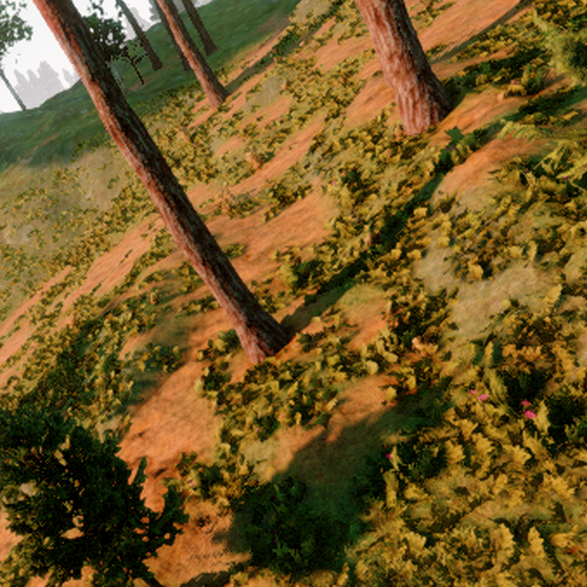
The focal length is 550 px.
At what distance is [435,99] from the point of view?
13.0m

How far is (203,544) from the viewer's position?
7638 mm

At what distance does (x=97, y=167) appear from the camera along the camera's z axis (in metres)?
33.7

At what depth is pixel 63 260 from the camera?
29.8 m

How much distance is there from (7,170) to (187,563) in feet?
128

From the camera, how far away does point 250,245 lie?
15494mm

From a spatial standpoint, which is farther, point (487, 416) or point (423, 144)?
point (423, 144)

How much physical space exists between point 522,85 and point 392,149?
2.65 metres

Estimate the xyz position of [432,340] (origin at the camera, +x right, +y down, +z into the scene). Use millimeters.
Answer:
(1848, 693, 8036)

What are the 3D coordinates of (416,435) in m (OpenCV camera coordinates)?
(1.44, 1.75, 6.86)

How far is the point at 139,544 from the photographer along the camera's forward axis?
5644 millimetres

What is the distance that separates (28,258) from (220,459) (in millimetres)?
27116

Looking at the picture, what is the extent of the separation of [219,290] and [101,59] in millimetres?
4058

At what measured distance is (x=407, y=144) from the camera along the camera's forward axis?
522 inches

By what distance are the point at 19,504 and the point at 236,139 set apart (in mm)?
20036

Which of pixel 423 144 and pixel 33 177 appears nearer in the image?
pixel 423 144

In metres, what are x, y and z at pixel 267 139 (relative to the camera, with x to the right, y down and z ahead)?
(-1.14, -5.63, 21.51)

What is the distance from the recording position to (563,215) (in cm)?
762

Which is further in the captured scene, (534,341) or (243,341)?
(243,341)

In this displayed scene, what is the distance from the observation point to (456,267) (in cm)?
871

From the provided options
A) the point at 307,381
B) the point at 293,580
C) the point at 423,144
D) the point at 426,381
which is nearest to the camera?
the point at 293,580

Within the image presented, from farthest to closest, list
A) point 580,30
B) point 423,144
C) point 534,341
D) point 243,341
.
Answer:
point 423,144
point 243,341
point 534,341
point 580,30

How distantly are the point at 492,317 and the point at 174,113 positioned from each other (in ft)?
101
